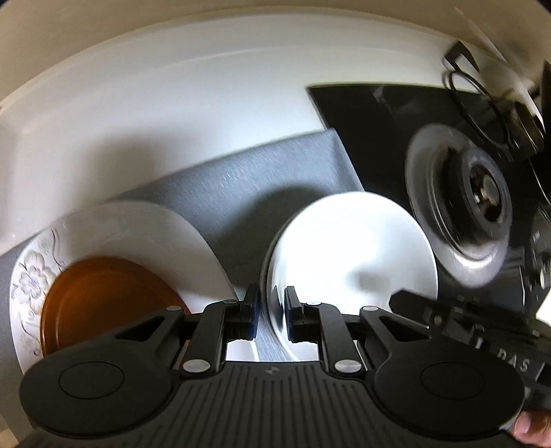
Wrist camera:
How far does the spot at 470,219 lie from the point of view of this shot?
about 208 millimetres
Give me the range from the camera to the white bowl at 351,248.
about 190 millimetres
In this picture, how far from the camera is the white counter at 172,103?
about 218 millimetres
